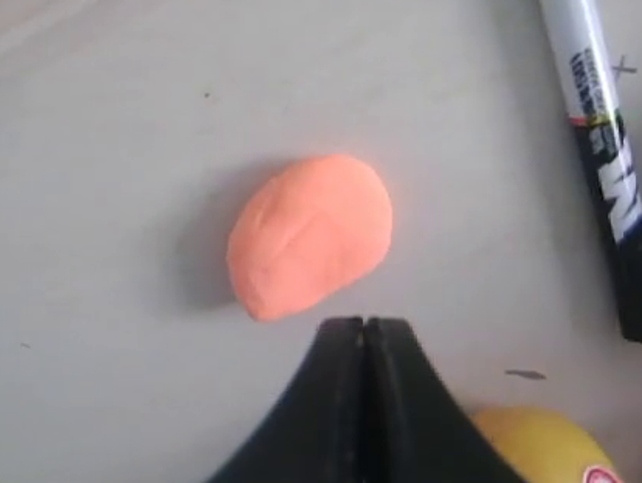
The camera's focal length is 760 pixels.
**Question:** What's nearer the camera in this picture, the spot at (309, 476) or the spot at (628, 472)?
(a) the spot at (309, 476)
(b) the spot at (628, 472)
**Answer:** a

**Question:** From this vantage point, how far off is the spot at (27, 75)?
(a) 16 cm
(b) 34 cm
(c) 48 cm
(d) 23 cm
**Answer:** d

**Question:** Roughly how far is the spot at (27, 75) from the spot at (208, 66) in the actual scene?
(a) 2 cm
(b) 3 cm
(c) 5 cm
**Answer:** c

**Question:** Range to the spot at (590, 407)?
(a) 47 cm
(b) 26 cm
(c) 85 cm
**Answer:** b

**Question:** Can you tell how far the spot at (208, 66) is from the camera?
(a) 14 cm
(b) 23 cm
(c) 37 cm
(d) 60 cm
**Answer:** b

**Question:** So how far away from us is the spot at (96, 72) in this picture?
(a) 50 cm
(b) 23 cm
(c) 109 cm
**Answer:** b

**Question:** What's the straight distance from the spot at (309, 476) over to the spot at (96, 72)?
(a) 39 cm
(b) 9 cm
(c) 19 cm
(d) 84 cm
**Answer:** c

